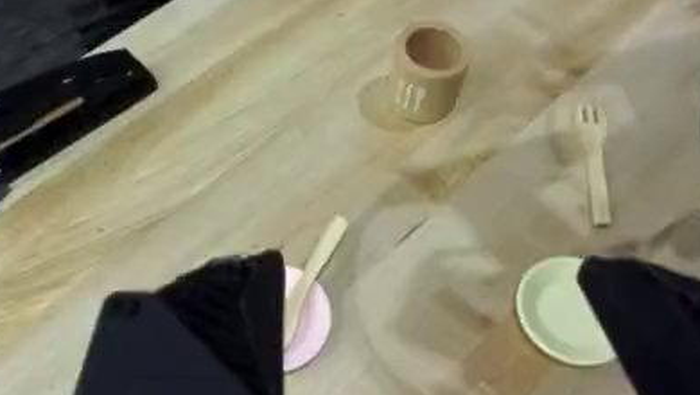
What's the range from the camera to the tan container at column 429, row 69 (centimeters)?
About 54.4 cm
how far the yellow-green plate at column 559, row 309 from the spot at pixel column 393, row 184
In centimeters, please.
About 15.2 cm
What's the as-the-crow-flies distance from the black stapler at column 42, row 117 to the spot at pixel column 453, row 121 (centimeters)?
About 32.9 cm
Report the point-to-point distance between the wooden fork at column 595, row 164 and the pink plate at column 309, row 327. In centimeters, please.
About 26.5 cm
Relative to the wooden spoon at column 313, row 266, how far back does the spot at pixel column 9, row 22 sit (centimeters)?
About 125.4 cm
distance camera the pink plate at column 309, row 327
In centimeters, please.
About 44.8 cm
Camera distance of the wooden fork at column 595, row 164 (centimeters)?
About 54.0 cm
